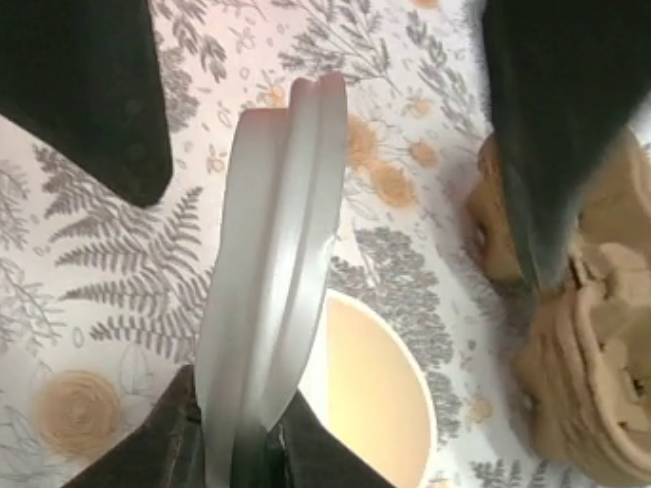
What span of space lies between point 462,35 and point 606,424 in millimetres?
311

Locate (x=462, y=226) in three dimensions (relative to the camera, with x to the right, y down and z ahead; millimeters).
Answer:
(85, -10, 483)

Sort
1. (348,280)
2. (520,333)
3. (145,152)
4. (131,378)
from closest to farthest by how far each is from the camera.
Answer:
(145,152) < (131,378) < (348,280) < (520,333)

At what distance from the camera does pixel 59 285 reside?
0.343 meters

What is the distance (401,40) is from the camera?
53.1 centimetres

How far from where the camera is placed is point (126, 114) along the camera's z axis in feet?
0.536

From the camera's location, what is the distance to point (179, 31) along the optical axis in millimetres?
442

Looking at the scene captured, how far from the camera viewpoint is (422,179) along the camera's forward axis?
0.484m

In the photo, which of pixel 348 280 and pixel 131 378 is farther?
pixel 348 280

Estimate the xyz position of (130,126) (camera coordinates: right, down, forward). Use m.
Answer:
(-0.044, -0.026, 0.165)

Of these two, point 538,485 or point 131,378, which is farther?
point 538,485

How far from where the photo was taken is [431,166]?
1.617 feet

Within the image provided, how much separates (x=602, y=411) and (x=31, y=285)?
0.278 meters

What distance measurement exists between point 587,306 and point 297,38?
240 millimetres

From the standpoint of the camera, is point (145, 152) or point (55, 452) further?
point (55, 452)

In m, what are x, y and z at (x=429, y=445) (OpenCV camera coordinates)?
(0.038, 0.074, 0.274)

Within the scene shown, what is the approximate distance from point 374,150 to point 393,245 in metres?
0.065

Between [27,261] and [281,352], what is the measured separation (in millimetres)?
267

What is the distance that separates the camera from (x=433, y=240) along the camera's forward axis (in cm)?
46.7

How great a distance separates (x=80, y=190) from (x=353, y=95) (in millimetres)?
196

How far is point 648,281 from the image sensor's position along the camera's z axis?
0.431m

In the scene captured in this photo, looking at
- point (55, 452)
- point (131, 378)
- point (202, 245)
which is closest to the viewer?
point (55, 452)

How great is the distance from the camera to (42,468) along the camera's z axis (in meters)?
0.305
